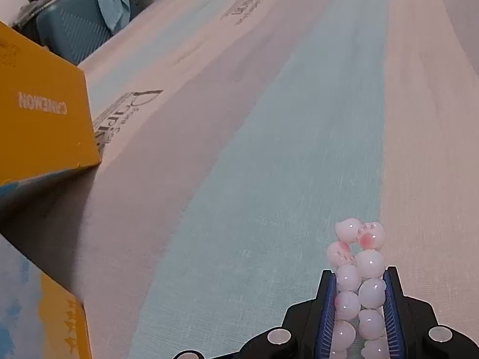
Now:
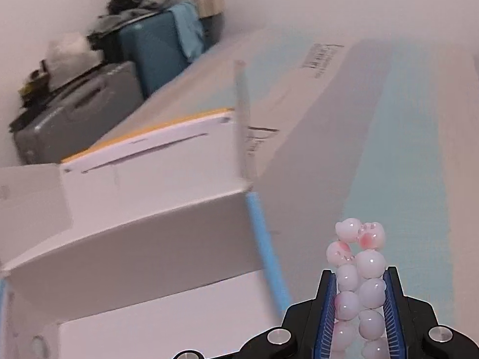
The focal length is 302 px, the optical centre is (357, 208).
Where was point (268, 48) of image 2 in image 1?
[194, 3]
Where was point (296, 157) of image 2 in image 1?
[168, 121]
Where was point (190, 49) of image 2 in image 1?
[114, 20]
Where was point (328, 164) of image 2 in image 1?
[204, 124]
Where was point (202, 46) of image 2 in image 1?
[129, 14]
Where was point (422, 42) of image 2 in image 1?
out of view
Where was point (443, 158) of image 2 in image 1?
[387, 97]
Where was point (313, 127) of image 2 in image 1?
[208, 79]
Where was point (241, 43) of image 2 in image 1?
[167, 3]
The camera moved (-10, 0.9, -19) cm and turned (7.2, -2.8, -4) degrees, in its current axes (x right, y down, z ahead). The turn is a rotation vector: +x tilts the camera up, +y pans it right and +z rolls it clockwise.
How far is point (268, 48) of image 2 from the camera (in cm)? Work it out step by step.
In image 1: (194, 3)
Lens distortion: too large to triangulate
Depth by eye ~ 94.5 cm
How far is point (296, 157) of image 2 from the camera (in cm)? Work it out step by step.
In image 1: (168, 121)
Lens distortion: too large to triangulate
Depth by eye ~ 51.3 cm
